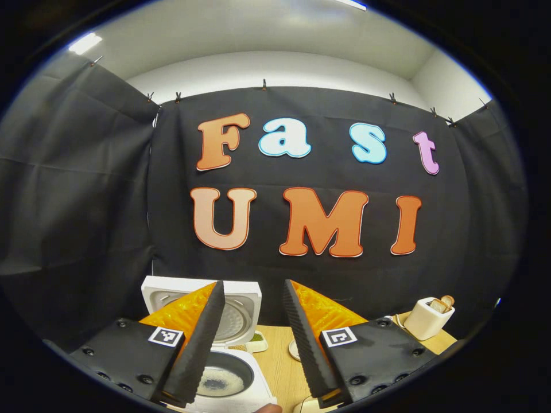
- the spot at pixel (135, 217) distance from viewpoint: 74.7 cm.
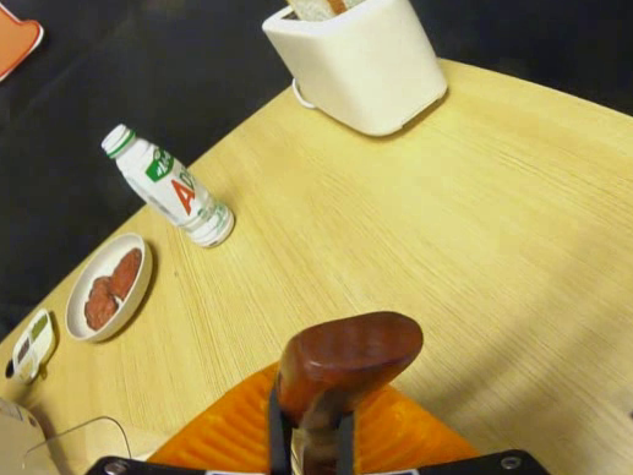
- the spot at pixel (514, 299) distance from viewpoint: 25.3 cm.
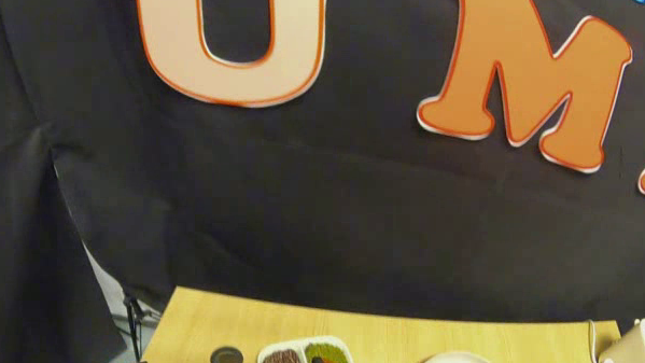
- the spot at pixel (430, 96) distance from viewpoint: 46.0 cm.
